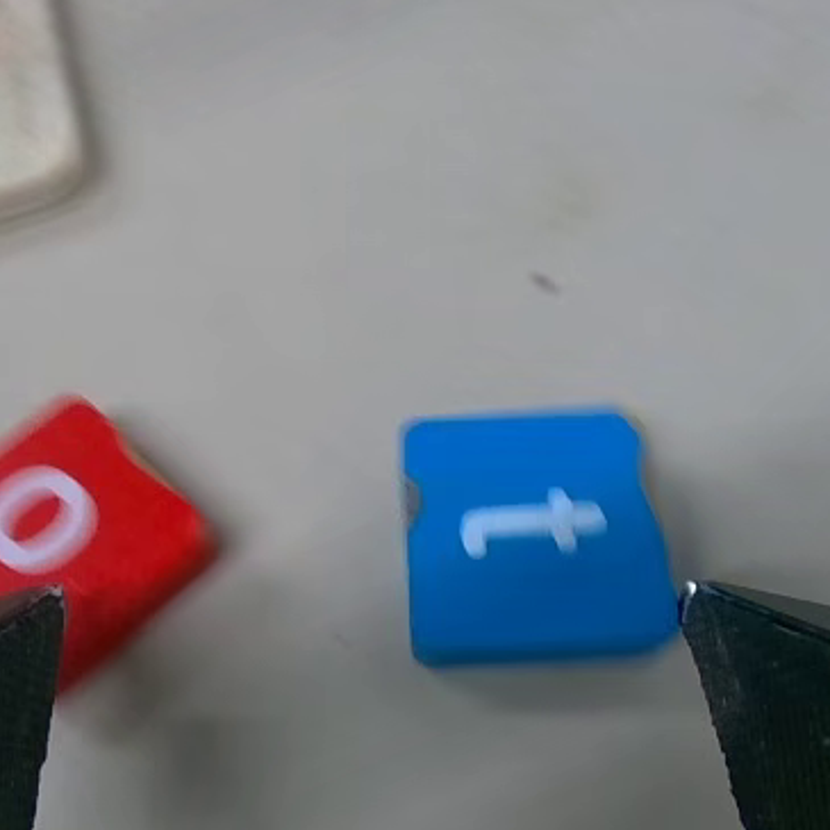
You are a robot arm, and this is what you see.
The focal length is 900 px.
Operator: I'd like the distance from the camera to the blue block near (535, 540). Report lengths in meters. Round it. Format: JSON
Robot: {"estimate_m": 0.11}
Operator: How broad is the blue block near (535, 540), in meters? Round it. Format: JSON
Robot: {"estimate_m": 0.03}
